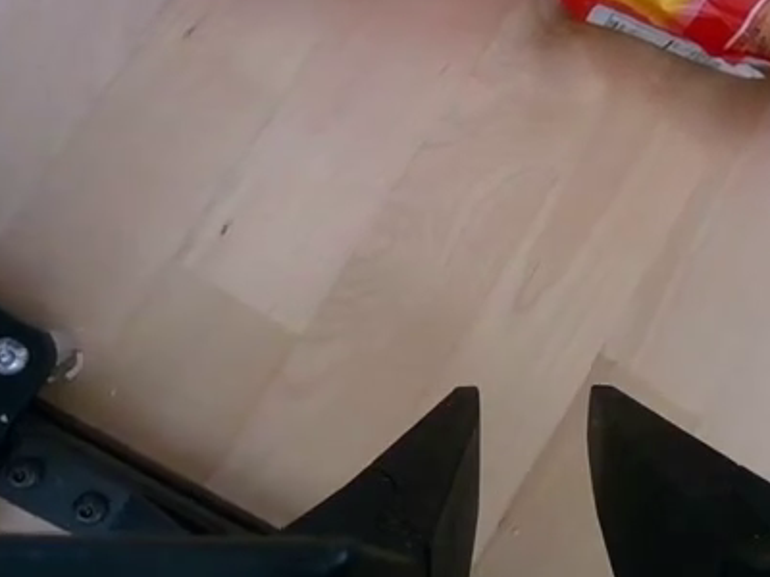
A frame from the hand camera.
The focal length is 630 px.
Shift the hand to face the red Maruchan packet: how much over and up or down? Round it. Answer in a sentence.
The horizontal and vertical correction to target the red Maruchan packet is 3 inches to the right and 3 inches up.
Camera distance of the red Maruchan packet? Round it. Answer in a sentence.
The red Maruchan packet has a depth from the camera of 8 inches.
